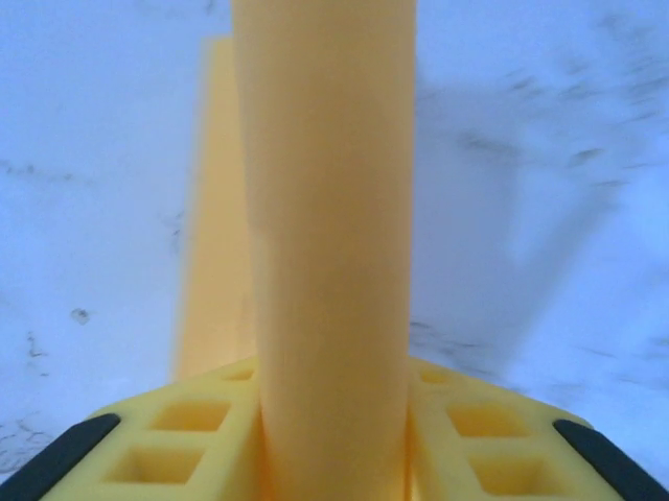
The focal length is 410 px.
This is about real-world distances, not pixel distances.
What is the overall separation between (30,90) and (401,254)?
11.5cm

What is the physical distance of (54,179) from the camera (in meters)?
0.116

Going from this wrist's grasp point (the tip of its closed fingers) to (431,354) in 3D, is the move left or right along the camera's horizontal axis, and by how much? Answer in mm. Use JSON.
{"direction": "right", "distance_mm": 39}

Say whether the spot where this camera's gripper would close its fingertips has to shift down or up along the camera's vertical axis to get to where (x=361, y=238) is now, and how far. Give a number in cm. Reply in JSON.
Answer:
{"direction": "up", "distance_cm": 3.1}

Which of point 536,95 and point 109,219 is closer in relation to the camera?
point 109,219

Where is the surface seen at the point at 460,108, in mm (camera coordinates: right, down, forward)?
(48, -53, 155)

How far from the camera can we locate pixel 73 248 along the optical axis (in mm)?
120

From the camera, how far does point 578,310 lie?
0.188 metres

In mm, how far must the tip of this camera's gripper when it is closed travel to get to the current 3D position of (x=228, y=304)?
55

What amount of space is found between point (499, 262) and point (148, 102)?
0.466ft

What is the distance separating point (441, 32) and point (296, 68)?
0.118 meters

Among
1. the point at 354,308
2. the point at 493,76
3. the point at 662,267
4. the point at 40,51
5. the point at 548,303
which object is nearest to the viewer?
the point at 354,308

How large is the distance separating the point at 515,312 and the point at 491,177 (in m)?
0.060

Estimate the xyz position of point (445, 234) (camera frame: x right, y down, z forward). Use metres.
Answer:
(0.044, -0.006, 0.160)

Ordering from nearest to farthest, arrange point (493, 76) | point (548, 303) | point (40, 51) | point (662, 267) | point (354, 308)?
point (354, 308)
point (40, 51)
point (493, 76)
point (548, 303)
point (662, 267)

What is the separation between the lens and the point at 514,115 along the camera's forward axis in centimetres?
16.3

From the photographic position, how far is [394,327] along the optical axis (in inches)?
2.54

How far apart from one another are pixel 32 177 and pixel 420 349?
14.3cm

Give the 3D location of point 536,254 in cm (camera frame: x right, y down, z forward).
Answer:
(8.8, 0.2, 17.6)

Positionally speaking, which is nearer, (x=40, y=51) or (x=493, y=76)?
(x=40, y=51)

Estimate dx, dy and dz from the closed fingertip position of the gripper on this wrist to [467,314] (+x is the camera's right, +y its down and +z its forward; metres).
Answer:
(0.055, -0.002, 0.073)

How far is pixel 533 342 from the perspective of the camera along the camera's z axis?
18.2cm

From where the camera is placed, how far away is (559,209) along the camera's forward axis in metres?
0.176

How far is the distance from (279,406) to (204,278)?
0.076m

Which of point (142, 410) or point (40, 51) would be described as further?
point (40, 51)

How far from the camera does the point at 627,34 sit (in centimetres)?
17.6

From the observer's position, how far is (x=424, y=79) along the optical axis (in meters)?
0.148
